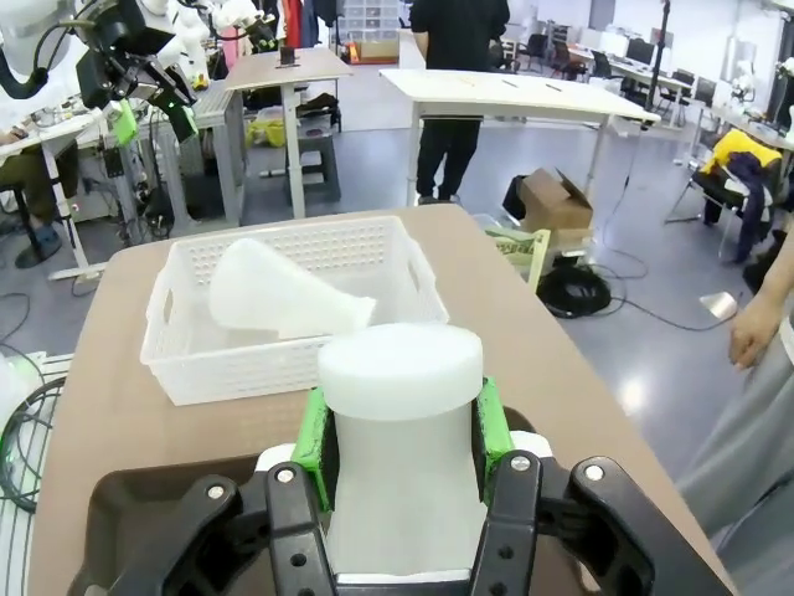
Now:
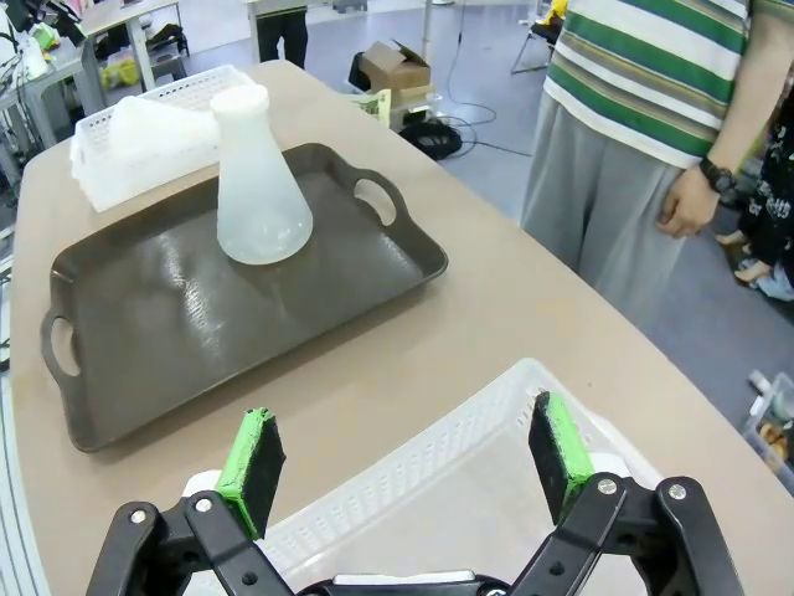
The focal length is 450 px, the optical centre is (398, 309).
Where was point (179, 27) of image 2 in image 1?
[335, 100]
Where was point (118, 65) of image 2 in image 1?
[266, 122]
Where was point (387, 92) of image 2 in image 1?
[546, 233]
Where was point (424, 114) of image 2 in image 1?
[576, 259]
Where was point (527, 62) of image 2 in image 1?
[681, 211]
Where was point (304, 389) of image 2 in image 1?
out of view
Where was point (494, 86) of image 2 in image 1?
[647, 235]
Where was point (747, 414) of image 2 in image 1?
out of view
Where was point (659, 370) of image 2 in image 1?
out of view
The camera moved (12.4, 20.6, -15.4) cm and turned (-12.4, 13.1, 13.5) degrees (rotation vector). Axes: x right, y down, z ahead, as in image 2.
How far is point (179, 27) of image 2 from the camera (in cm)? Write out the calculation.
Match in image 1: (335, 100)
Lens distortion: too large to triangulate
Depth ≈ 317.5 cm
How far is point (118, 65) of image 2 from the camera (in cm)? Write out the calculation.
Match in image 1: (266, 122)
Lens distortion: too large to triangulate
Depth ≈ 293.6 cm
